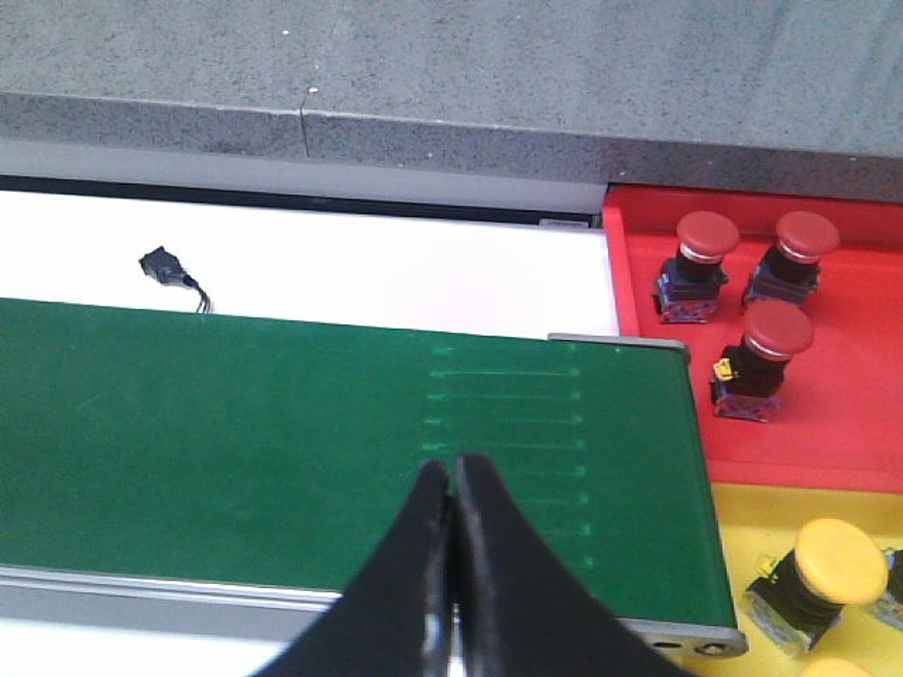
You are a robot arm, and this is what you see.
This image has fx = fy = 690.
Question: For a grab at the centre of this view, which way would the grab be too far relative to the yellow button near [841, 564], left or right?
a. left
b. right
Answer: a

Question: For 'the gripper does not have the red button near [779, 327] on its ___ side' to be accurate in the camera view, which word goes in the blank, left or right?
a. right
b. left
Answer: b

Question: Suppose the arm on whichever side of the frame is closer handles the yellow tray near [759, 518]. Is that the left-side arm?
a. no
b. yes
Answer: a

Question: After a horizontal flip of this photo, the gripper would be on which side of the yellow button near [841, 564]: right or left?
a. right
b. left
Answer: a

